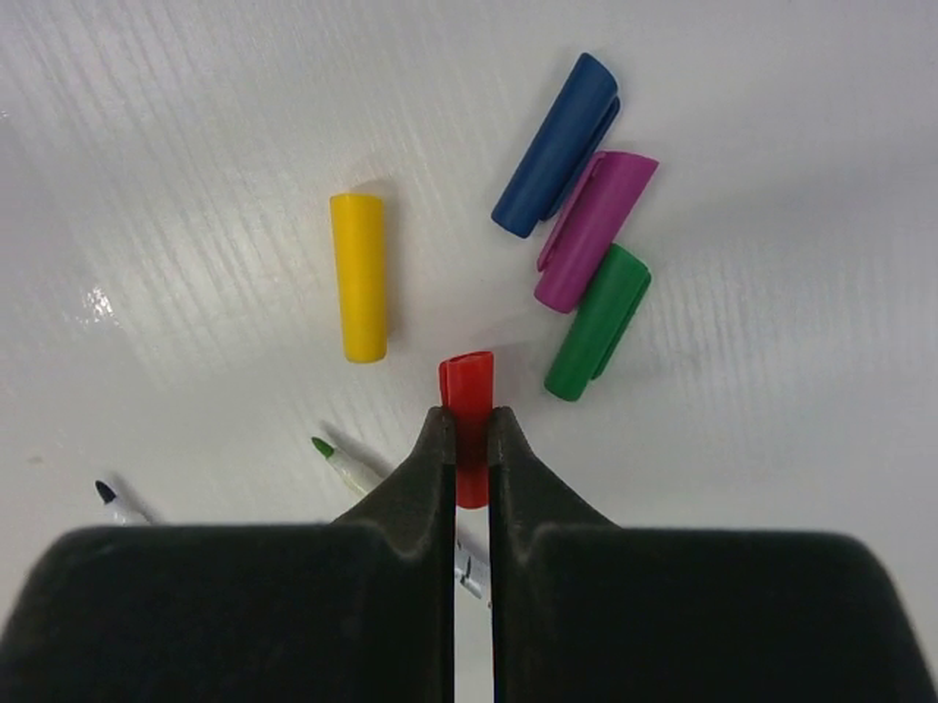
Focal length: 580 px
Keeping the red cap @ [466, 377] visible while masking the purple cap @ [610, 186], from which side of the image should a card slide in: right or left?
a) right
b) left
-> a
If motion from the yellow cap @ [356, 213]'s position to the blue cap @ [578, 120]'s position continued one more equal step, would it end up to the right or left of the blue cap @ [578, 120]?
a) left
b) right
-> b
If the blue cap @ [578, 120] stays put and the yellow cap @ [356, 213] is nudged so they touch, which way is the yellow cap @ [356, 213] nudged, left or right, as the camera sees it?
a) right
b) left
-> a
If the image is read out row by row starting from the top, is the yellow cap @ [356, 213] reached after the red cap @ [466, 377]?
a) yes
b) no
-> b
In Hebrew reading order, which of the red cap @ [466, 377] or the purple cap @ [610, 186] would be read last?
a) the purple cap
b) the red cap
-> b
